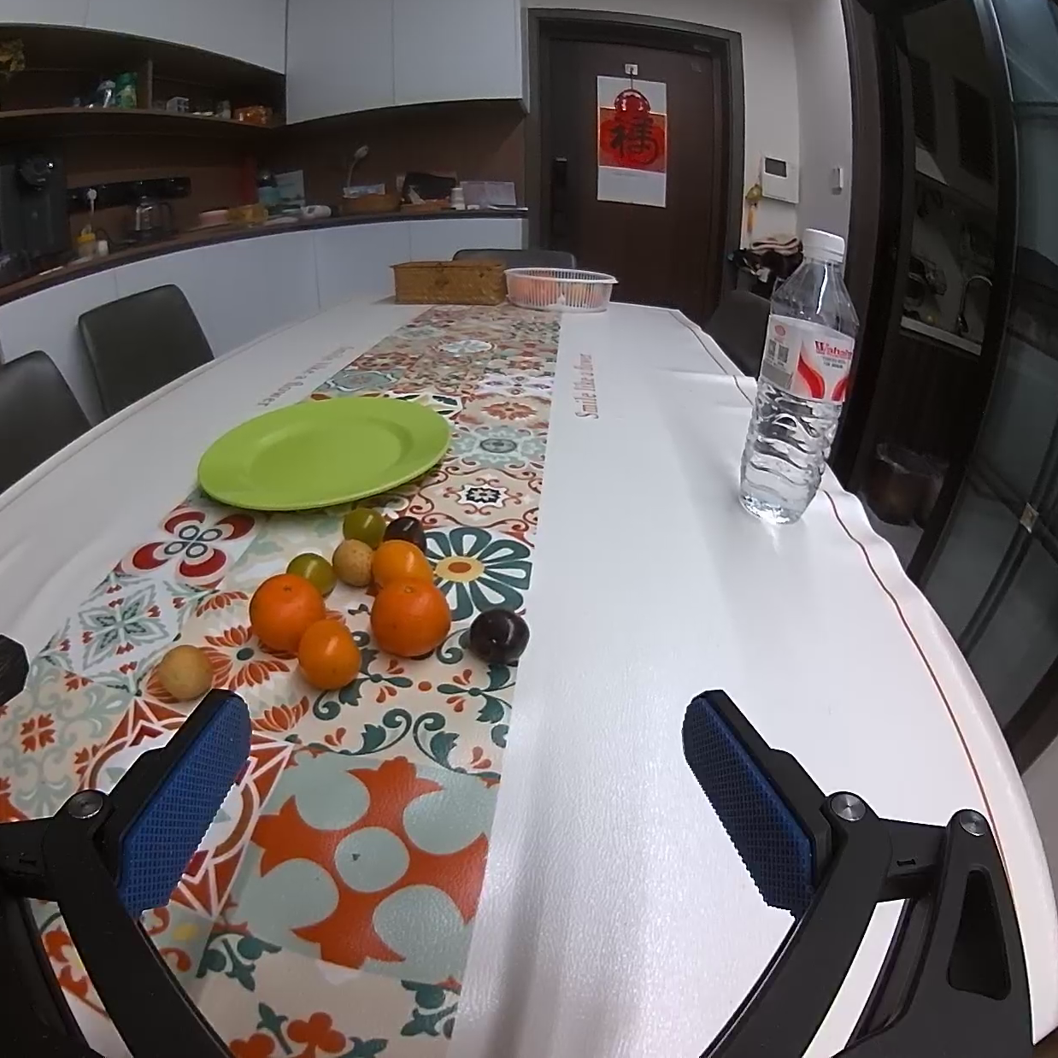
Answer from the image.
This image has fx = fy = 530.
| the large orange at (x=409, y=616) grasp width | 3.8 centimeters |
| the green plate at (x=324, y=450) z-depth | 44.6 centimeters |
| farther from camera (the white basket at (x=533, y=288) vs the large orange at (x=409, y=616)) | The white basket |
